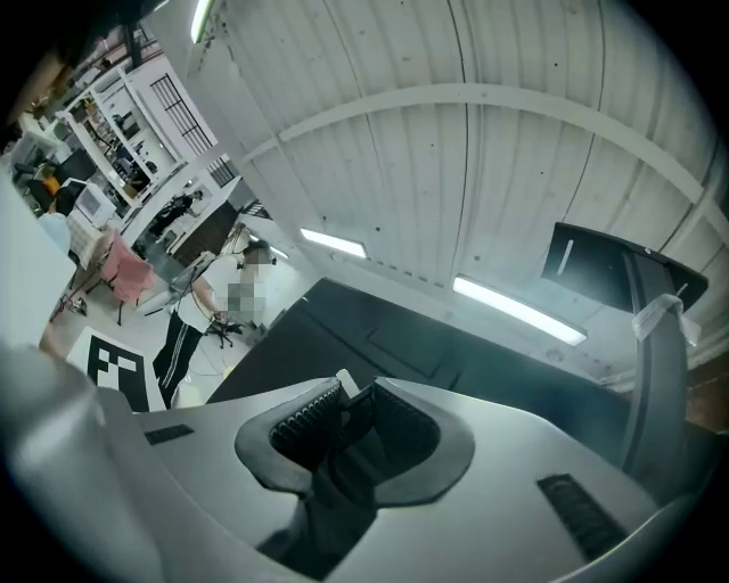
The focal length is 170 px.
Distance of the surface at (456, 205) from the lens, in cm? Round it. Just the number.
122
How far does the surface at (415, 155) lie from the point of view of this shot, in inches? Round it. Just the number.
43
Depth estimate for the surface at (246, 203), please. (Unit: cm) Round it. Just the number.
680
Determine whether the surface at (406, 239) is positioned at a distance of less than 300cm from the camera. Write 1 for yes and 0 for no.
1
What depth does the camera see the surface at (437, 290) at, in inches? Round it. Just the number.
92
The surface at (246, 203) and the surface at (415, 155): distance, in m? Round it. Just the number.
8.73
